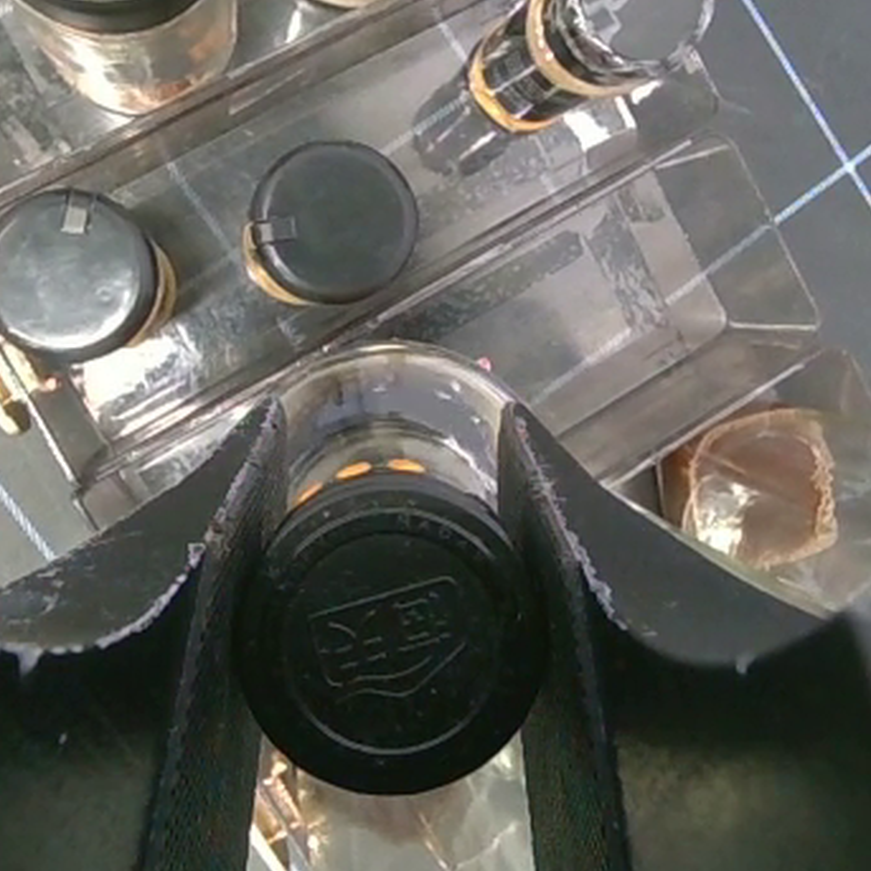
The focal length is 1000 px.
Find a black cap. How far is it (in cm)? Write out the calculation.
Pixel: (389, 638)
Opposite edges: (334, 485), (438, 785)
Apparent size = sqrt((438 - 334)^2 + (785 - 485)^2) = 318 px
True size ≈ 3.2 cm
Depth = focal length * true size / apparent size = 1000 * 3.2 / 318 = 10.1 cm
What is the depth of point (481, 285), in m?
0.359
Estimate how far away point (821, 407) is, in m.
0.340
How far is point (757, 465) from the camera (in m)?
0.340
